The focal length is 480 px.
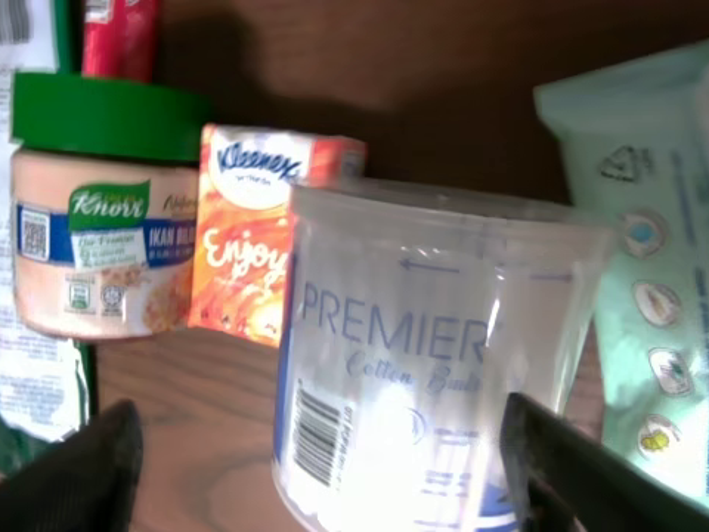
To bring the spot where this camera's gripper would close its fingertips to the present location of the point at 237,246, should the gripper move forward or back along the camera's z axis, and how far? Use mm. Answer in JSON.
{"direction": "forward", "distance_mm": 61}

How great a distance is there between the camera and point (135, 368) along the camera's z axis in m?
0.219

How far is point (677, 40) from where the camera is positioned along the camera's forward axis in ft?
0.442

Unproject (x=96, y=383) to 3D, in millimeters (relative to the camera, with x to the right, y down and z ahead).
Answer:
(-129, 59, 229)

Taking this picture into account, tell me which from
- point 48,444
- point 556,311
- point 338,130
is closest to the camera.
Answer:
point 556,311

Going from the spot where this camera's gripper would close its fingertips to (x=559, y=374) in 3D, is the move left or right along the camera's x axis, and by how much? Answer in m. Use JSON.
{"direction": "right", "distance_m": 0.048}

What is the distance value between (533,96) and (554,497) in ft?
0.366

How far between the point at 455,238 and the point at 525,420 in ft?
0.118

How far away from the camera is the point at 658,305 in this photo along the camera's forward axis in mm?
124

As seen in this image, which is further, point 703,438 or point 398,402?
point 703,438

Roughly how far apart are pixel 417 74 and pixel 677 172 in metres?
0.079

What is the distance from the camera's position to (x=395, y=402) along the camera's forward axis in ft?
0.309

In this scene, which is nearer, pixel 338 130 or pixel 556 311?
pixel 556 311

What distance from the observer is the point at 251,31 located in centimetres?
17.4

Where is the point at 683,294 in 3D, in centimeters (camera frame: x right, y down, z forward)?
(7.8, 0.7, 12.1)

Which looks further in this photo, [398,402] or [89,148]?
[89,148]

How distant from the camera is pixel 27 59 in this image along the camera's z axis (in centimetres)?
19.7

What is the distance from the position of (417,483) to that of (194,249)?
10.3 cm

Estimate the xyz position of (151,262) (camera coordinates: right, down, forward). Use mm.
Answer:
(-63, -1, 144)

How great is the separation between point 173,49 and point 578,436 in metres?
0.191

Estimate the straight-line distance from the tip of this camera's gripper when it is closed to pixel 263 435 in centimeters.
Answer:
11.5

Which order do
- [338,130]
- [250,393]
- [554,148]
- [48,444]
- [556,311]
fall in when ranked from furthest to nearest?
[48,444] → [250,393] → [338,130] → [554,148] → [556,311]

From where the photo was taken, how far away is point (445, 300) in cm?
8.8

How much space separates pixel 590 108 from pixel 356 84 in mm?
73

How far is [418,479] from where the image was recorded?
9.6 cm

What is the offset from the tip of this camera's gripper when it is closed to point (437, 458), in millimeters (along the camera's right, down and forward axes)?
(24, 3, 0)

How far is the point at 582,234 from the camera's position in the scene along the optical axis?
0.091 metres
